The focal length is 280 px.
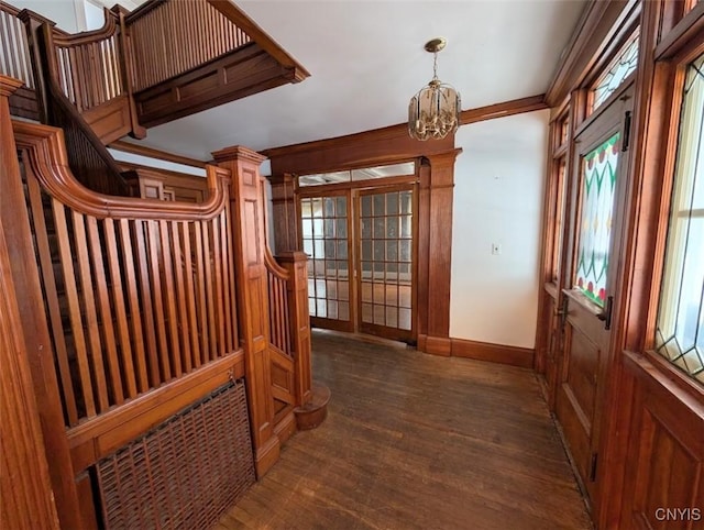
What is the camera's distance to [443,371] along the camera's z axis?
9.50 ft

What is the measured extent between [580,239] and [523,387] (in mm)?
1460

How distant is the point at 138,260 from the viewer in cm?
118

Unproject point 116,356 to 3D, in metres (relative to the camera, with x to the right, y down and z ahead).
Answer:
(-0.94, 0.37, 1.13)

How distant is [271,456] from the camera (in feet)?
5.84

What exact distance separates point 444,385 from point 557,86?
2636 mm

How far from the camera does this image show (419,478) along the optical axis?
167 cm

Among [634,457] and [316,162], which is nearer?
[634,457]

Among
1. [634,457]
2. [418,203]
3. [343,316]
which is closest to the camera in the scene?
[634,457]

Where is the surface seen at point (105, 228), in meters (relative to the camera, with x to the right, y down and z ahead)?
(-0.94, -0.14, 1.08)

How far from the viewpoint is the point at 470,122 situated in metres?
2.81

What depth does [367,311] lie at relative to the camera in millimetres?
3826

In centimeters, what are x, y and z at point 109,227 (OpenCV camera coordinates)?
(-93, -15, 109)

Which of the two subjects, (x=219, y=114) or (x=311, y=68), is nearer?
(x=311, y=68)

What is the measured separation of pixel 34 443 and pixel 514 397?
9.41 feet

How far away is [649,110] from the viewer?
1.06m

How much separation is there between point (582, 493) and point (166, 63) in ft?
15.4

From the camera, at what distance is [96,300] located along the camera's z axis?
1.15m

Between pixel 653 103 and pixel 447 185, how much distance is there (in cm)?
201

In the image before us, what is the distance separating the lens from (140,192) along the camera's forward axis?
78.7 inches

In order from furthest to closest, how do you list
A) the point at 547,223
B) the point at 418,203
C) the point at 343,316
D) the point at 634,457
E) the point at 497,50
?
the point at 343,316, the point at 418,203, the point at 547,223, the point at 497,50, the point at 634,457

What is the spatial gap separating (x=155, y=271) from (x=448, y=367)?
9.00ft

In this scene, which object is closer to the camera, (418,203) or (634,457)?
(634,457)
